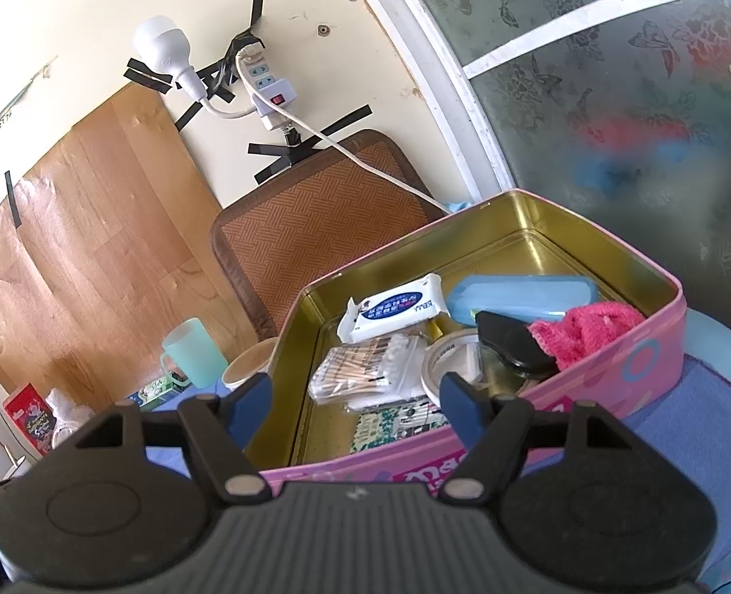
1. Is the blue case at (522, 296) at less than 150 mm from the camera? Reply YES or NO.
NO
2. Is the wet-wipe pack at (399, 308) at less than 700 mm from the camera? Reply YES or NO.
YES
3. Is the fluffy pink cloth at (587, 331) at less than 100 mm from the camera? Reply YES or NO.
NO
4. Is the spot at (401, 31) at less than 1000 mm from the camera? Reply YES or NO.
YES
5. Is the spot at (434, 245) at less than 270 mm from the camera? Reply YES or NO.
NO
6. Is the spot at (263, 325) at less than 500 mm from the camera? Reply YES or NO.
NO
